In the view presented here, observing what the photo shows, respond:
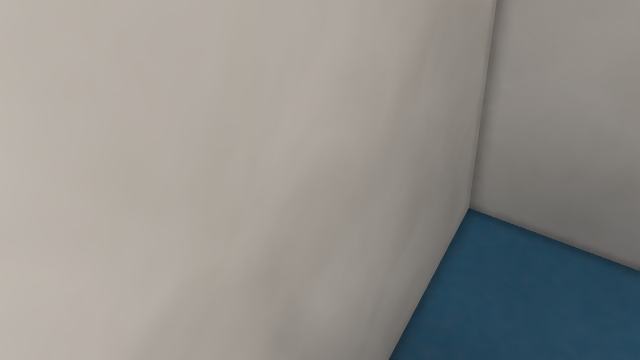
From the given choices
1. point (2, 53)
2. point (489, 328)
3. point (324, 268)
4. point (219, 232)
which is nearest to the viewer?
point (2, 53)

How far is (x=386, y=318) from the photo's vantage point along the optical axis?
1496mm

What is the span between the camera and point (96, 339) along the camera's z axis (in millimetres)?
536

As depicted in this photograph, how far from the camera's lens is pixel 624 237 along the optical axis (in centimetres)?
170.9

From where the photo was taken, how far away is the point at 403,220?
131.8 centimetres

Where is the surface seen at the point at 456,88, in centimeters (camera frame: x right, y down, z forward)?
(30.4, -20.4, 132.9)

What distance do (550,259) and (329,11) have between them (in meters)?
1.398

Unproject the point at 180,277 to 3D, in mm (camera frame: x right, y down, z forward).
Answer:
(-145, 102, 621)

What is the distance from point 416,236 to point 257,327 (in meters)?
0.725

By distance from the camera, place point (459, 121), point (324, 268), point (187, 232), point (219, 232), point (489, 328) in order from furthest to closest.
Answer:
1. point (489, 328)
2. point (459, 121)
3. point (324, 268)
4. point (219, 232)
5. point (187, 232)

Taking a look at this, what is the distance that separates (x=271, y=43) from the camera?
62.1cm

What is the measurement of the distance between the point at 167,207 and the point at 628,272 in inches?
64.32

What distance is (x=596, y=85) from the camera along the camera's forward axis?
1.398 meters

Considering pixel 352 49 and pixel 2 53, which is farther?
pixel 352 49

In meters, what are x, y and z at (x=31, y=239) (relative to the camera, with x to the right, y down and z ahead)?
(-0.210, 0.043, 0.434)

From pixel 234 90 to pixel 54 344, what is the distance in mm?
280

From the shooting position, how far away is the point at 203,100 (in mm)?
554

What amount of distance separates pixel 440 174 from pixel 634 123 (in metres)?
0.469

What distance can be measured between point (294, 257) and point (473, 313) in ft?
3.444

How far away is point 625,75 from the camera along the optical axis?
1.341 meters

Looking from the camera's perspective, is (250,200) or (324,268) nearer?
(250,200)

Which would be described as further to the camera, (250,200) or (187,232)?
(250,200)

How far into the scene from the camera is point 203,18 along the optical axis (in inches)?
20.28
